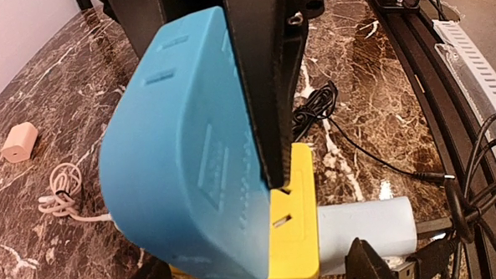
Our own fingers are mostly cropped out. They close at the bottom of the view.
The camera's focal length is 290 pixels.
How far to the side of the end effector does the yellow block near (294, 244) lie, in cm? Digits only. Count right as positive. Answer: 1.7
